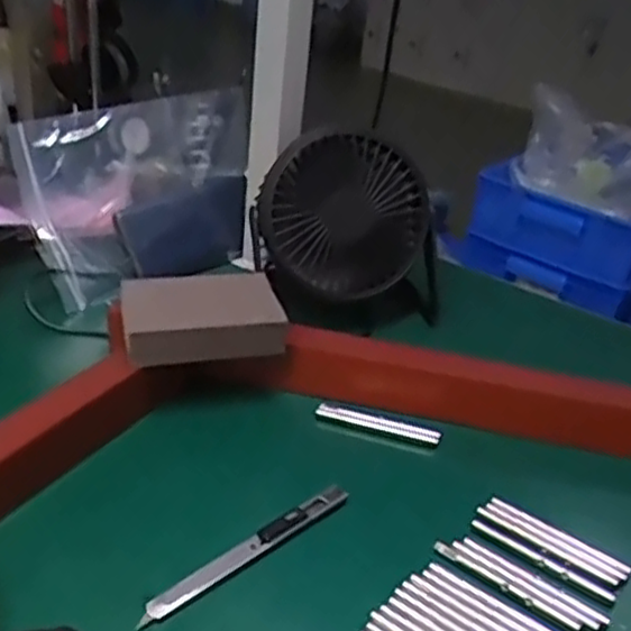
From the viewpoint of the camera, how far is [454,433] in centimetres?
49.2

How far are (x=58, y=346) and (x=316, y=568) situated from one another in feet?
0.919

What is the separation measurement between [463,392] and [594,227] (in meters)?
0.881

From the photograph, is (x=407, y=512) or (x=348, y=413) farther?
(x=348, y=413)

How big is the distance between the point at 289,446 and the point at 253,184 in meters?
0.274

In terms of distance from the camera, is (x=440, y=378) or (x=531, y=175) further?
(x=531, y=175)

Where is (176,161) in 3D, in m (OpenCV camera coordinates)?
(-0.122, -0.136, 0.698)

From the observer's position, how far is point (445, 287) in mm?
646

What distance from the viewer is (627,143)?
1414 millimetres

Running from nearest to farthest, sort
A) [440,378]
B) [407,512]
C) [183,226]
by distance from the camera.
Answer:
[407,512] < [440,378] < [183,226]

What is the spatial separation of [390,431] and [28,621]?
0.775ft

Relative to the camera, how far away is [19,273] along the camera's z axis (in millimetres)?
595

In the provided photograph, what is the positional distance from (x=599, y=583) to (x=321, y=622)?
0.145 meters

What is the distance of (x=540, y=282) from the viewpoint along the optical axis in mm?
1447

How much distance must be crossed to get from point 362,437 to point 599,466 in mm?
145

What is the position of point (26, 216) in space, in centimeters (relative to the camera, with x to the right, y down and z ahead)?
(-22.4, -7.7, 61.1)

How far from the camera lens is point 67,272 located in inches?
23.68

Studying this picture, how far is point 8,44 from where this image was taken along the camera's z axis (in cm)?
79.2

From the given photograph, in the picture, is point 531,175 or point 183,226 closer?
point 183,226

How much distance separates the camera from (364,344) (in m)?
0.507

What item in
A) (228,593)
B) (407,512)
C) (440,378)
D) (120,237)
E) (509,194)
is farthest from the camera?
(509,194)

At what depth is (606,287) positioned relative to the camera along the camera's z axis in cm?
133.4

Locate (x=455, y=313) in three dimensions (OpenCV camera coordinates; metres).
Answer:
(0.115, -0.001, 0.651)
